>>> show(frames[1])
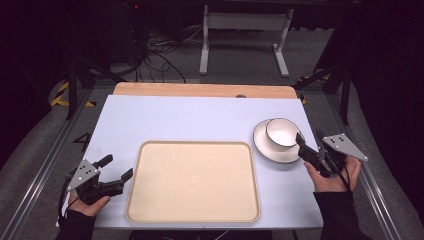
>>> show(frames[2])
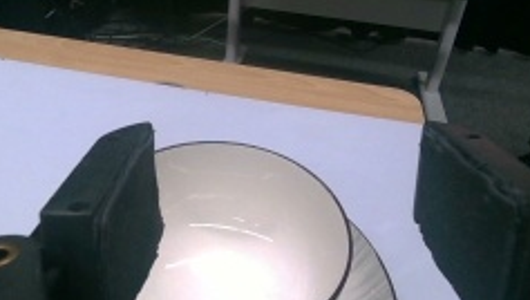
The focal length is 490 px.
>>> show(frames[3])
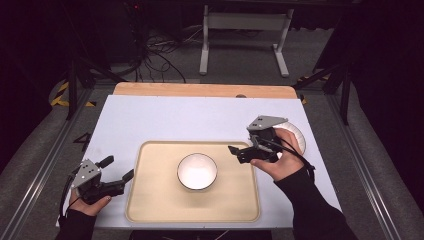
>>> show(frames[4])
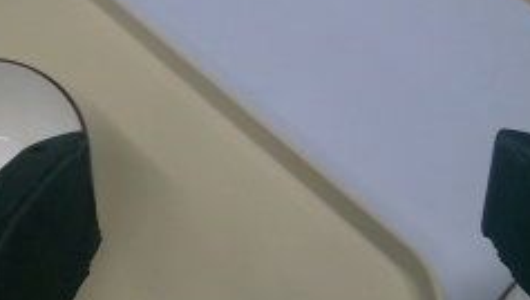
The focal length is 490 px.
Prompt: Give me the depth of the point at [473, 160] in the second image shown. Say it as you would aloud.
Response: Eighty-two millimetres

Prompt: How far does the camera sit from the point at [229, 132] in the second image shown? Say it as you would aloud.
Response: Three hundred eighty-six millimetres

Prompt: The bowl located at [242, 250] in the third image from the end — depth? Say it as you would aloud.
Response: Two hundred seventy-one millimetres

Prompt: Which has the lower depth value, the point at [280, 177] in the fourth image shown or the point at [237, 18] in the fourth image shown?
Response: The point at [280, 177] in the fourth image shown

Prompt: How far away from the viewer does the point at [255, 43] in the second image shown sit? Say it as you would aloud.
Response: One thousand nine hundred fifty-one millimetres

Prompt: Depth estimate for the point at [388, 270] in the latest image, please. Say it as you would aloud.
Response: Two hundred forty millimetres

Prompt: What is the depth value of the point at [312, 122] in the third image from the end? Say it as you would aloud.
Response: Four hundred ten millimetres

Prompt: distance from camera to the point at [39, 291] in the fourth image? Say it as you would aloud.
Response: Sixty-nine millimetres

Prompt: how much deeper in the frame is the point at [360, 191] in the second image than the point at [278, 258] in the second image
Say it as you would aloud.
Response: Eighty millimetres

